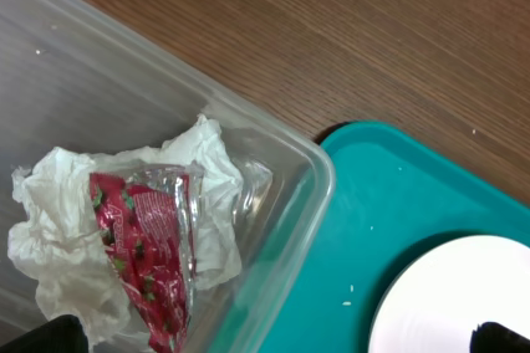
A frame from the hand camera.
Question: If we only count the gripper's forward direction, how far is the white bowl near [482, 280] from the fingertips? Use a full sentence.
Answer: The along-axis distance from the fingertips to the white bowl near [482, 280] works out to 8.0 inches.

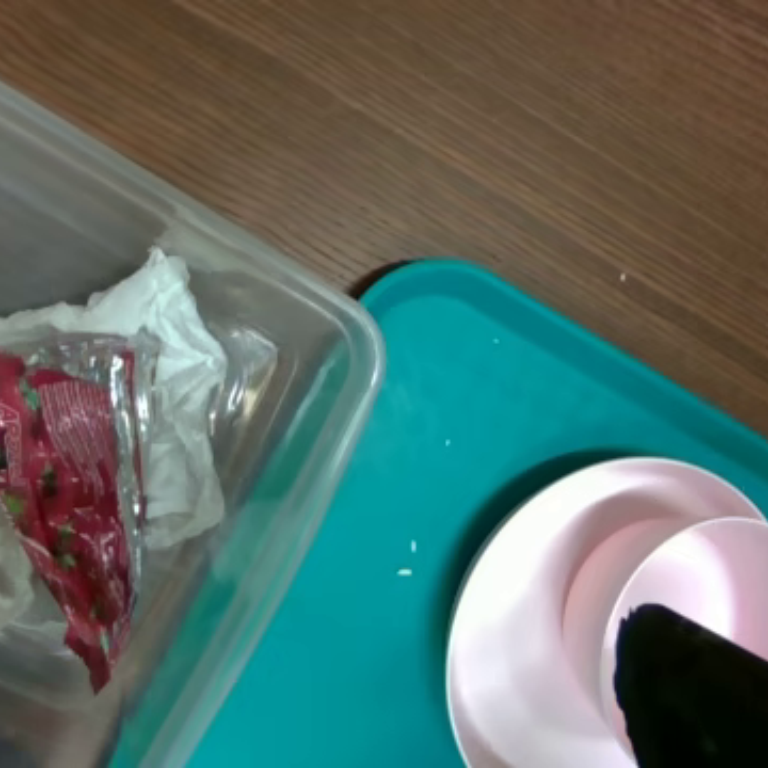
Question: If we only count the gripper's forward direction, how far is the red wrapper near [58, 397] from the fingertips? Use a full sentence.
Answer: The along-axis distance from the fingertips to the red wrapper near [58, 397] works out to 5.5 inches.

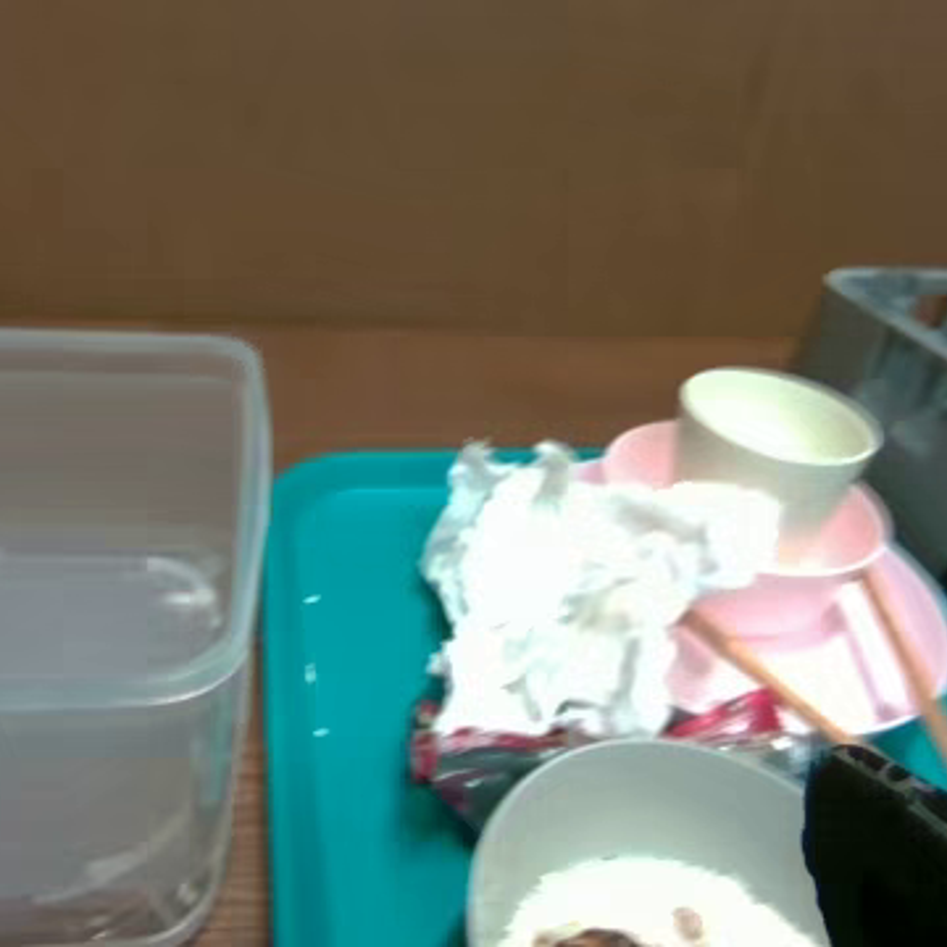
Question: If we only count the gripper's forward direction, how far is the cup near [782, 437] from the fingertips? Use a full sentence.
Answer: The along-axis distance from the fingertips to the cup near [782, 437] works out to 9.6 inches.

